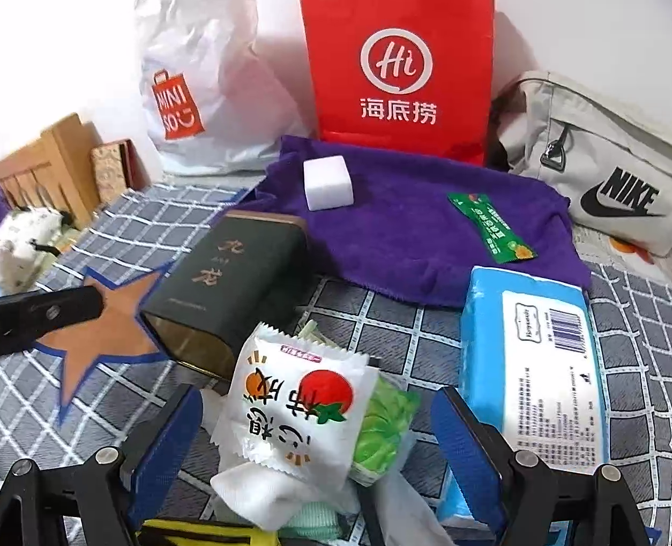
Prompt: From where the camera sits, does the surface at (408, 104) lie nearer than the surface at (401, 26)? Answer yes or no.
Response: No

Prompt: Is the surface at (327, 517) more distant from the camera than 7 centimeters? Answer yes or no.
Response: Yes

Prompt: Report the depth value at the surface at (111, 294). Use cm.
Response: Its depth is about 28.4 centimeters.

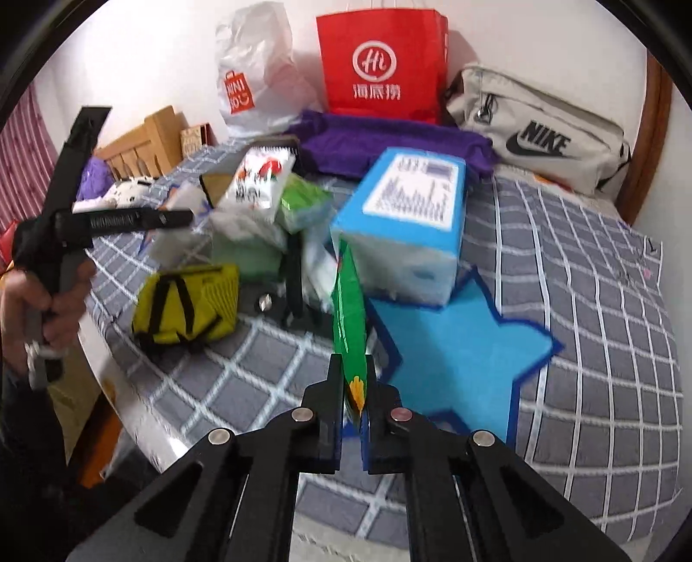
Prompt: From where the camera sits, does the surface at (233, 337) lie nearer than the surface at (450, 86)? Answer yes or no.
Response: Yes

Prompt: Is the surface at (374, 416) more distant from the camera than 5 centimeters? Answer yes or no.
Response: Yes

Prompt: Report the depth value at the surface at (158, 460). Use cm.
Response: Its depth is about 12.4 centimeters.

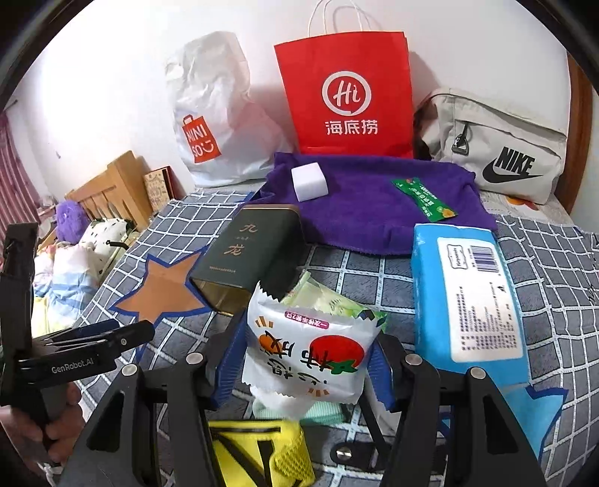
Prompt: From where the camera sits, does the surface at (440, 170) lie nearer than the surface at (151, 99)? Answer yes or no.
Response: Yes

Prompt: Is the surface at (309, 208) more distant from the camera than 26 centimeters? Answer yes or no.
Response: Yes

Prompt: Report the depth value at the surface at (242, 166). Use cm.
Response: Its depth is about 41.7 centimeters.

